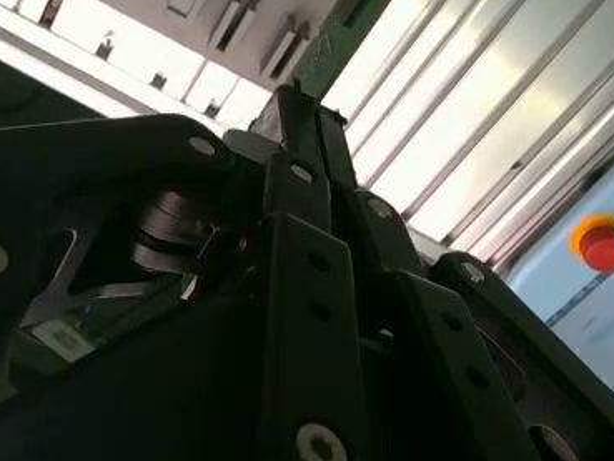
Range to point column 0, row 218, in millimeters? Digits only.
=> 78
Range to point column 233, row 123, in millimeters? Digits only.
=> 439
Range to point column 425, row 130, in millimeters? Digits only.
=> 443
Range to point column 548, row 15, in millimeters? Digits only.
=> 398
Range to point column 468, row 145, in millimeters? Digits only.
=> 451
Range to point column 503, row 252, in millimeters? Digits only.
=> 506
